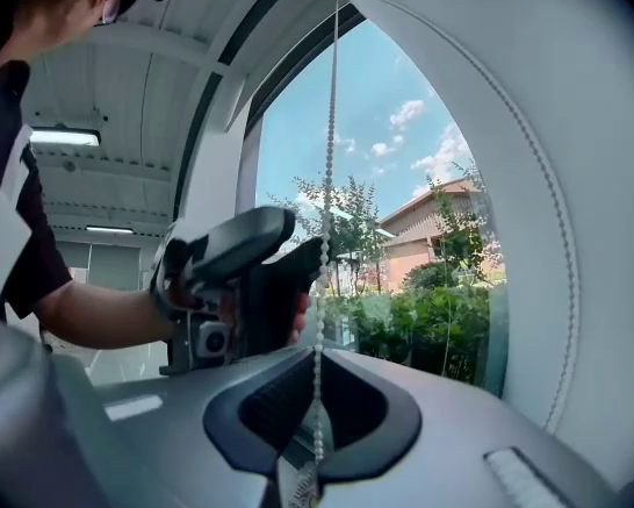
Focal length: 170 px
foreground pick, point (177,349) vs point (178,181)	point (177,349)
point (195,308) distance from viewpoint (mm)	135
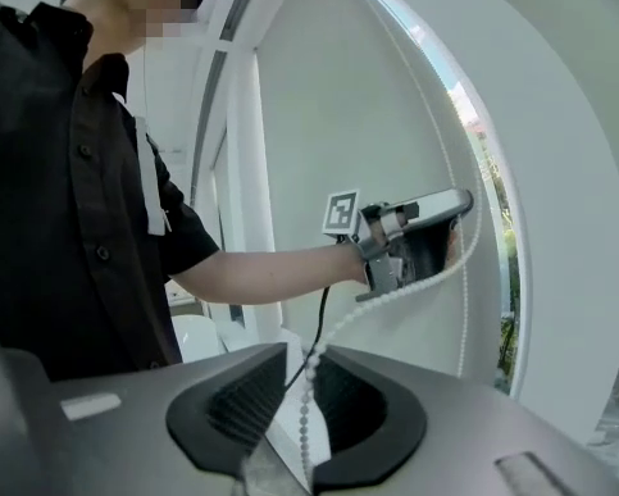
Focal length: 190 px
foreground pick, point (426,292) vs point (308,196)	point (426,292)
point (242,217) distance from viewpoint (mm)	796
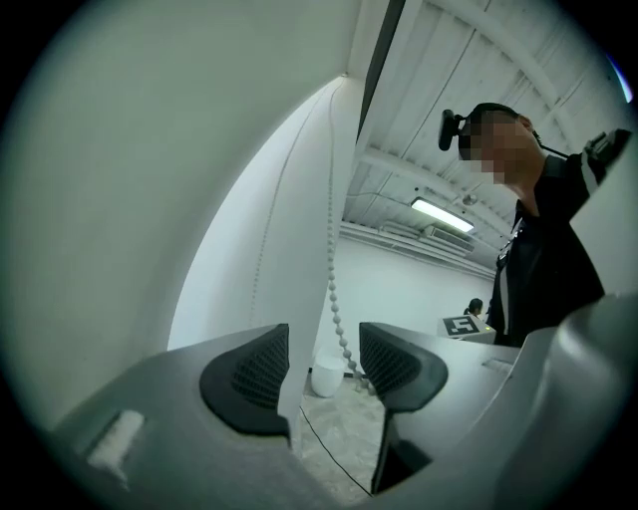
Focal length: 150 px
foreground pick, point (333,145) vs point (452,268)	point (333,145)
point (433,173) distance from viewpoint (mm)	1482
